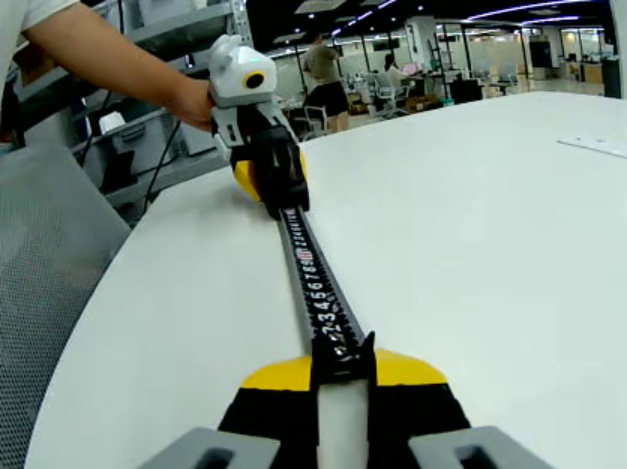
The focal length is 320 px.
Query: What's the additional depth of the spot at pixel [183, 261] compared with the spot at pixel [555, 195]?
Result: It's 7.0cm deeper.
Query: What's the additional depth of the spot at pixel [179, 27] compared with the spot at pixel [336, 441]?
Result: It's 77.2cm deeper.
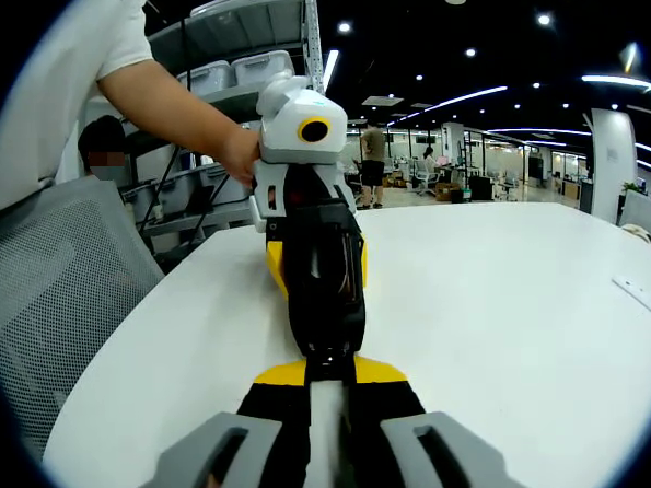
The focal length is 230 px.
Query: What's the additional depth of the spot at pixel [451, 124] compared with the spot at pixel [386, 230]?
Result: It's 427.8cm deeper.
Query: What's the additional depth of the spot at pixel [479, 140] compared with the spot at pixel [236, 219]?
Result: It's 370.8cm deeper.
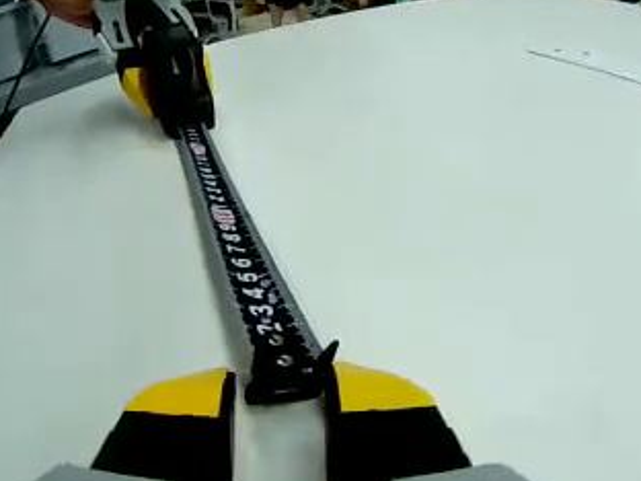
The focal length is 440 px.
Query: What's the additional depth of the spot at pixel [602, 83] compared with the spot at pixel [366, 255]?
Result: It's 12.5cm deeper.
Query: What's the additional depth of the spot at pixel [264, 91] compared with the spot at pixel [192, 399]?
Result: It's 30.2cm deeper.
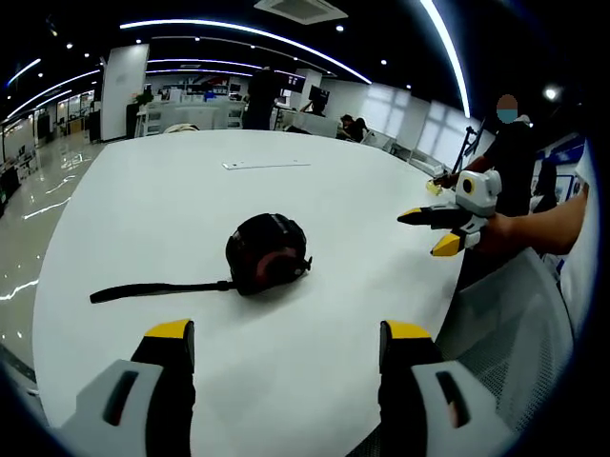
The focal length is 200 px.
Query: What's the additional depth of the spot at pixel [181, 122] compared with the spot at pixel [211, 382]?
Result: It's 80.8cm deeper.
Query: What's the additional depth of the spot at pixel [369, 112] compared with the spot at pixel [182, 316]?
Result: It's 515.4cm deeper.
